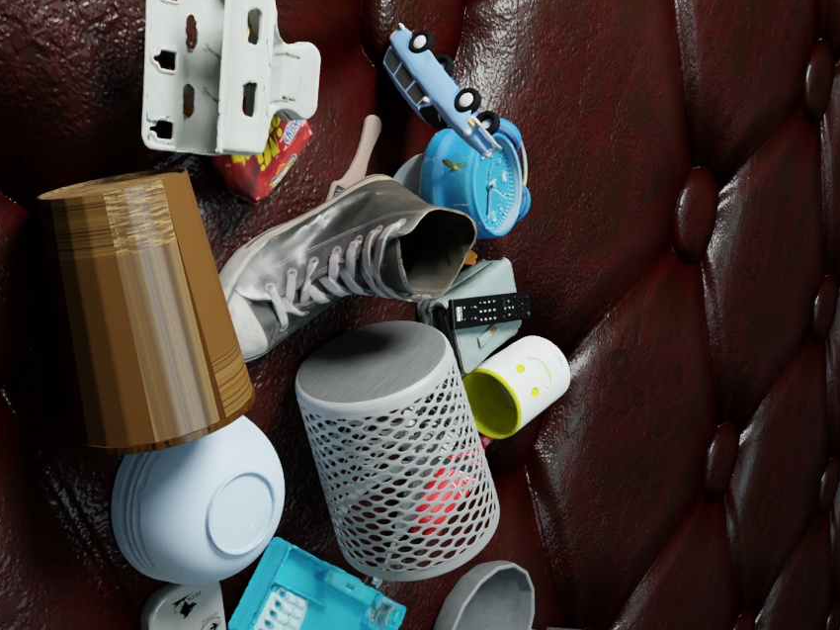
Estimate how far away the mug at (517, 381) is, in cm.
101.3
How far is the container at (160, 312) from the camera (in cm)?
62.8
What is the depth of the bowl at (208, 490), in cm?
72.7
